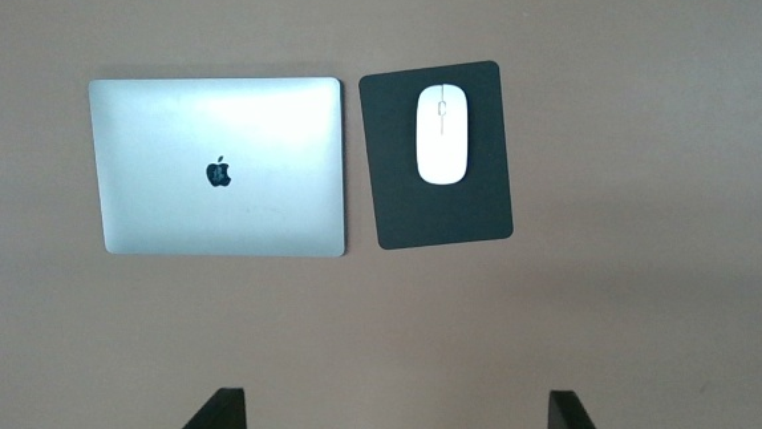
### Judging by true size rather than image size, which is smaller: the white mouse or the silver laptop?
white mouse

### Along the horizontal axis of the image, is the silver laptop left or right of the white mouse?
left

